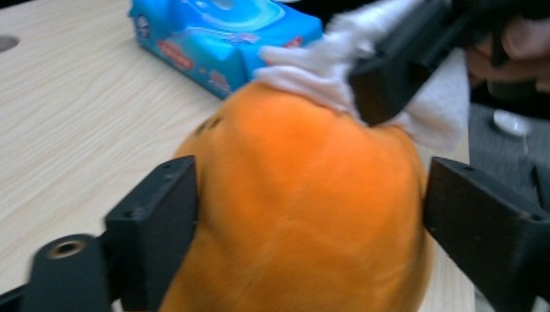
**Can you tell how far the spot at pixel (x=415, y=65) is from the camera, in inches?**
3.5

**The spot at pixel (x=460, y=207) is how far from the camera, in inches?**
3.0

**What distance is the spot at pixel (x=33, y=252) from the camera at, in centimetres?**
18.7

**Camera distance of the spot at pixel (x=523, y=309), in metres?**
0.064

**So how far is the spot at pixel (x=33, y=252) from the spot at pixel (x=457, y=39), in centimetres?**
23.9

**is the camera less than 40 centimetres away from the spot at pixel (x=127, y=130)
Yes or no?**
Yes

